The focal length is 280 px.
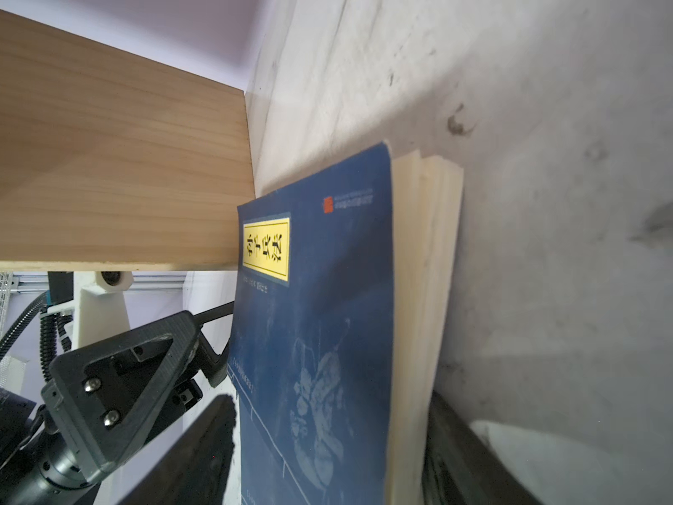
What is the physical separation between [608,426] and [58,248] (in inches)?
10.22

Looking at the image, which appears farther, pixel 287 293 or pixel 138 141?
pixel 138 141

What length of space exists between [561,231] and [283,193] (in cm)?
11.6

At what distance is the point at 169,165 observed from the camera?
0.232 meters

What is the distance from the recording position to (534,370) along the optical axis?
0.076 metres

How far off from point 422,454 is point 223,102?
32.2 cm

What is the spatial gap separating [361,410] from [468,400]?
0.033 meters

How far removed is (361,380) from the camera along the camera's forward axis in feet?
0.304

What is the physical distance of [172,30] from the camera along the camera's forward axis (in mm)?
272

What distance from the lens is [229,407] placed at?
0.298 feet

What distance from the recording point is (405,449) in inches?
3.31

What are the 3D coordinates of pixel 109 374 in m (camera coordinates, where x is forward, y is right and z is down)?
(0.162, -0.134, 0.067)

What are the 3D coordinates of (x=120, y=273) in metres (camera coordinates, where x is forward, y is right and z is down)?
(0.226, -0.179, 0.016)

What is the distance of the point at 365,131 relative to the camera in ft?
0.431

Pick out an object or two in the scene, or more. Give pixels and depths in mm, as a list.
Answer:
- yellow label (265, 247): 172 mm

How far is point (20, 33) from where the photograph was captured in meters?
0.203

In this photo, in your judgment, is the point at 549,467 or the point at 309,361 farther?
the point at 309,361
